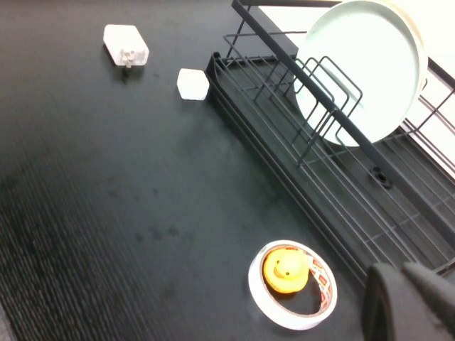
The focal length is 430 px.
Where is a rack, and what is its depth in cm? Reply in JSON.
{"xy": [379, 200], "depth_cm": 59.8}
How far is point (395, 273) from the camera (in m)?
0.107
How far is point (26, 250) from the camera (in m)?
0.390
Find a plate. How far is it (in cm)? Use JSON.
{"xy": [362, 39], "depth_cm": 59.9}
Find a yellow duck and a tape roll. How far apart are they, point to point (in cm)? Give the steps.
Yellow duck: pixel (286, 266), depth ≈ 44.0 cm
Tape roll: pixel (294, 321), depth ≈ 42.8 cm
Gap across the image ≈ 5.2 cm
Depth gap = 44.0 - 42.8 = 1.2 cm
Distance = √(gap across the image² + depth gap²) = √(5.2² + 1.2²) = 5.3 cm
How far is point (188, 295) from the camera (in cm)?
41.8
